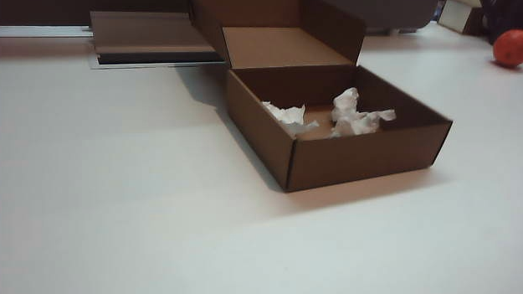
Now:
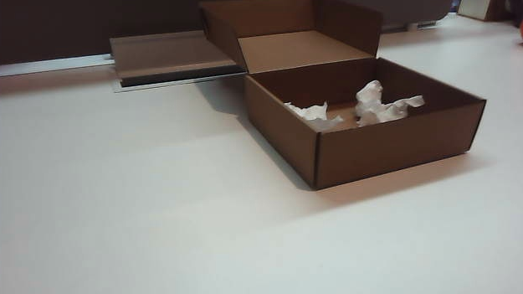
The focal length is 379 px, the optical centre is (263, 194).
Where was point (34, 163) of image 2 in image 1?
[4, 139]
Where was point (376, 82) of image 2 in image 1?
[353, 89]
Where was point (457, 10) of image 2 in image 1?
[438, 19]
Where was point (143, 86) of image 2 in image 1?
[122, 65]
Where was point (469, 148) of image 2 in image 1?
[432, 163]
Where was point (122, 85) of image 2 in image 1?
[100, 61]
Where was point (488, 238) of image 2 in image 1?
[439, 253]
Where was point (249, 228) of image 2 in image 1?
[220, 226]
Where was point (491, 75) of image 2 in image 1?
[461, 91]
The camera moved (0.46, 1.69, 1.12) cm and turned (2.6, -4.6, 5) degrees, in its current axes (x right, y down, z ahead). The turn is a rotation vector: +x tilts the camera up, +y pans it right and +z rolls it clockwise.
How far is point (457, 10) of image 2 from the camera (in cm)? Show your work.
Same point in image 1: (438, 19)
Lens distortion: small
With the camera's turn undone = (438, 19) rotated by (-2.6, 4.6, -5) degrees = (456, 17)
Shift in y = 17 - 10 = 7 px, too small to triangulate
Estimated depth: about 108.7 cm
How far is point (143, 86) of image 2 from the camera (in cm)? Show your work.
Same point in image 1: (122, 65)
Lens distortion: small
With the camera's turn undone = (122, 65) rotated by (-2.6, 4.6, -5) degrees = (148, 98)
Shift in y = 98 - 86 = 12 px
Pixels from centre = 98 - 194 = -96 px
Depth = (focal length * move down - pixels from centre * move ahead) / shift = (379 * 1.69 - (-96) * 1.12) / 12 = (640.51 - (-107.52)) / 12 = 748.03 / 12 = 62.3 cm
